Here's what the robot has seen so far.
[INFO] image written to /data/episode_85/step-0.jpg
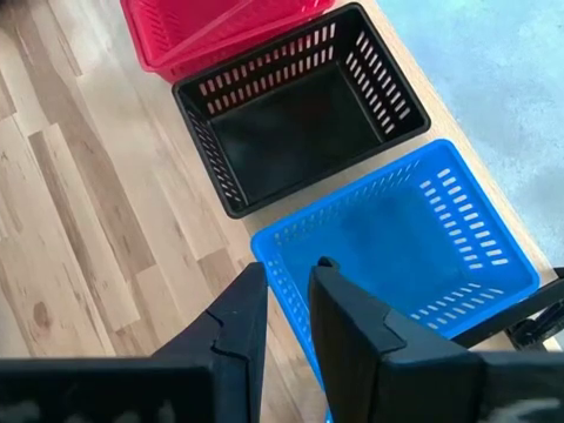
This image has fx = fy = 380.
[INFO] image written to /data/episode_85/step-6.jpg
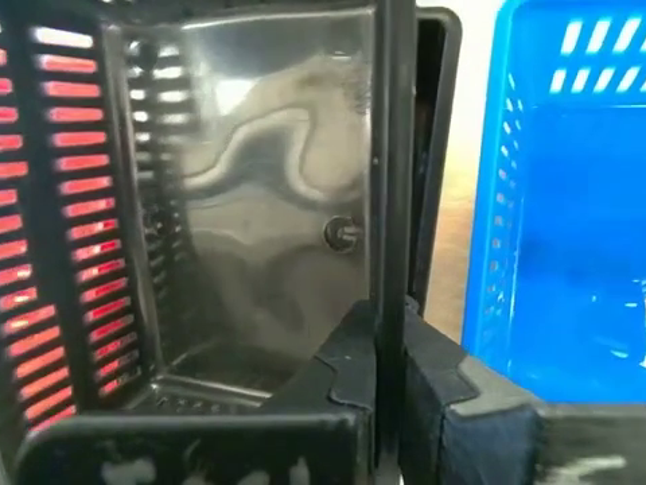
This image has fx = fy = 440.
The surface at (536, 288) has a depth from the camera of 16.3cm.
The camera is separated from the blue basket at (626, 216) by 15.2cm.
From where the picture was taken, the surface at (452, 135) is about 17.6cm away.
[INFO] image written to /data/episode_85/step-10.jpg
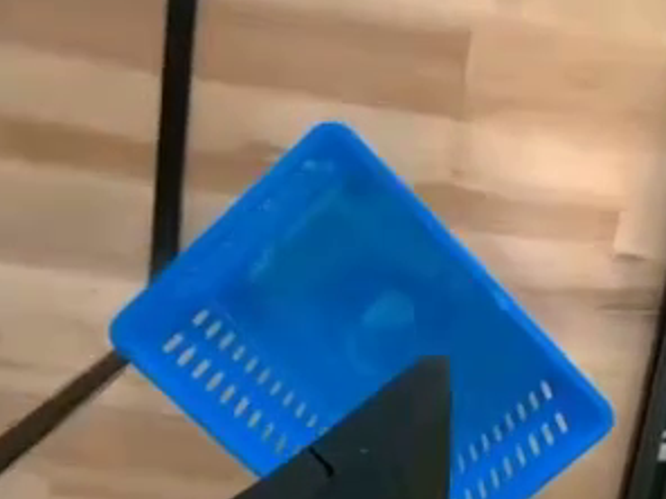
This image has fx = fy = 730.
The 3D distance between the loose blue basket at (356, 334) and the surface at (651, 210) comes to 14.2cm.
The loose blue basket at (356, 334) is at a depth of 33.0cm.
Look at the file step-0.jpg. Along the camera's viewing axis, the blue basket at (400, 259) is 30.7cm out.
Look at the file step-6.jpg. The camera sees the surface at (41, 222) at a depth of 14.7cm.
